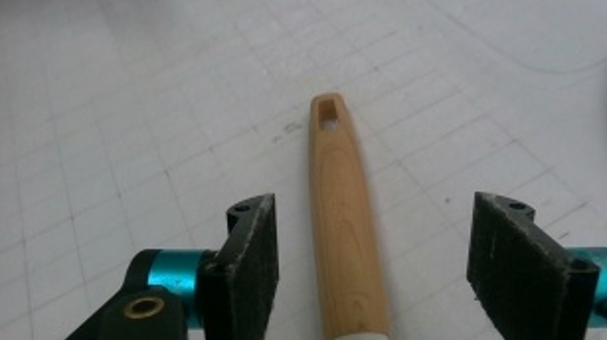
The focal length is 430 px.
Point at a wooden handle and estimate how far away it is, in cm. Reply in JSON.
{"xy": [352, 293], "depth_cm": 13.7}
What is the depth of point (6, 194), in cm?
21.7
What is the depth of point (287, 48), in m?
0.245
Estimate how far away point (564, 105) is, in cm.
19.1
